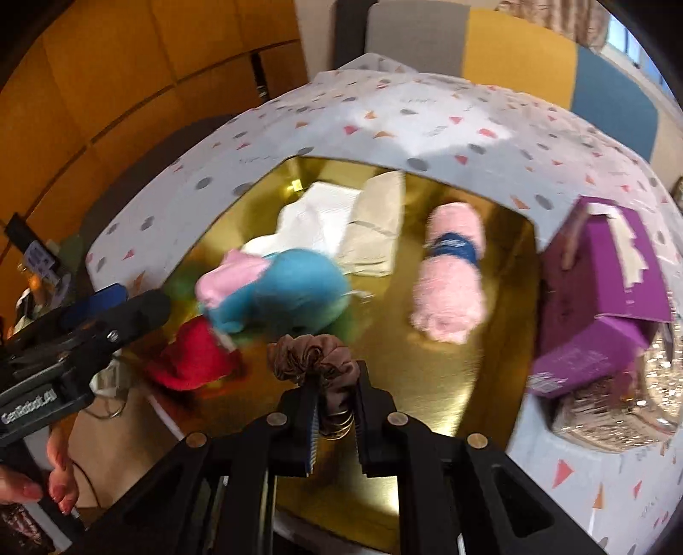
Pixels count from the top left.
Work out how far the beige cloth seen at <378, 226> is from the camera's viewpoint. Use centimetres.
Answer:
about 22.0 cm
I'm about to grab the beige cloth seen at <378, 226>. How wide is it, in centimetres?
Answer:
about 4.8 cm
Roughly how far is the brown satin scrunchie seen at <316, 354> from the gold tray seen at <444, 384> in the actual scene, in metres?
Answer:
about 0.120 m
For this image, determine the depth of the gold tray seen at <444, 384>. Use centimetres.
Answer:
about 17.6 cm
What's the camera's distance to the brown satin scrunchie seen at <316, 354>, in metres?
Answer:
about 0.106 m
